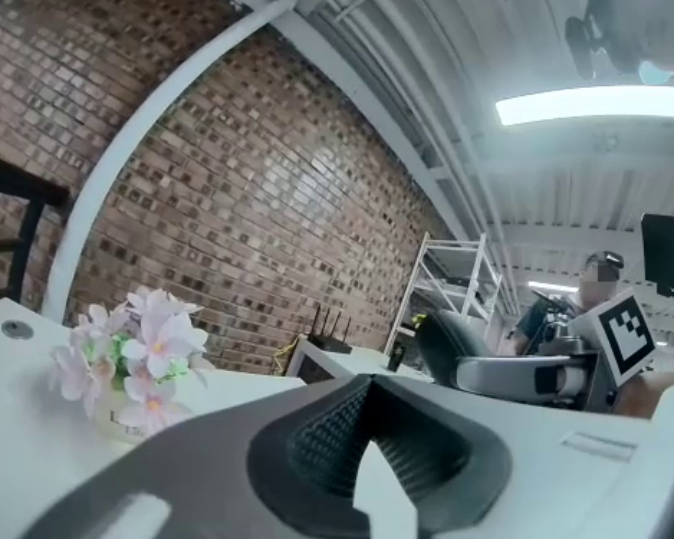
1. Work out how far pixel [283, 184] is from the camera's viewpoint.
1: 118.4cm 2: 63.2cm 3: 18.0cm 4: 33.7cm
1
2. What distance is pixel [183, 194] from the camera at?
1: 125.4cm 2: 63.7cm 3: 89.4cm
3
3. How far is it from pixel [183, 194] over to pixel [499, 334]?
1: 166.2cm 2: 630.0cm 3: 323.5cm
2
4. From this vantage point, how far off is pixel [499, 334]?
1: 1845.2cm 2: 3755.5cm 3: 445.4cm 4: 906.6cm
3
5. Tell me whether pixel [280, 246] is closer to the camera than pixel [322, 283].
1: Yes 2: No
1
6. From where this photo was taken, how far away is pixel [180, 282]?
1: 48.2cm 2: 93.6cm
2
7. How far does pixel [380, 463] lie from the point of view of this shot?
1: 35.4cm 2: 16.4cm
1
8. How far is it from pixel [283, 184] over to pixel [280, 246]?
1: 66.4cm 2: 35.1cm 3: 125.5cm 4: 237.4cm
2
